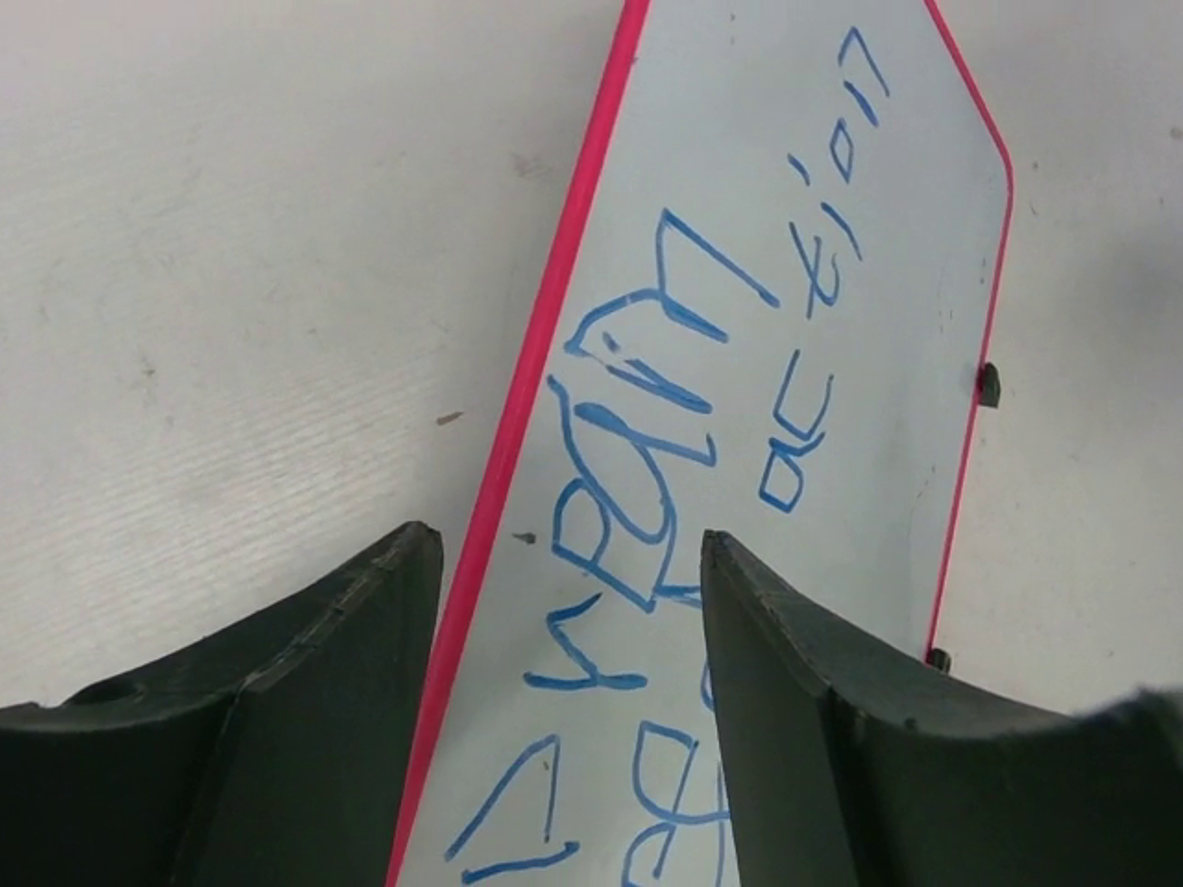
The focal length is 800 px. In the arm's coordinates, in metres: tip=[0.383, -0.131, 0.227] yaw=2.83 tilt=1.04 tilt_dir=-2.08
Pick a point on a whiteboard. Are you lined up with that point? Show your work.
Whiteboard: at (756, 333)
Going straight down, the gripper lands at: (509, 546)
Offset right in the image ~ 0.091 m
Offset up in the image ~ 0.071 m
Image right, in the arm's axes = (cos(yaw), sin(yaw)) = (cos(2.83), sin(2.83)) = (-0.952, 0.307)
Image up, in the arm's axes = (-sin(yaw), cos(yaw)) = (-0.307, -0.952)
Move = offset right * image right + offset up * image up = 0.091 * (-0.952, 0.307) + 0.071 * (-0.307, -0.952) = (-0.108, -0.040) m
Goal = tip + move = (0.383, -0.131) + (-0.108, -0.040) = (0.275, -0.171) m
Distance to move = sqrt((-0.108)**2 + (-0.040)**2) = 0.115 m
Lined up (within 0.02 m)? 0.115 >= 0.02, so no
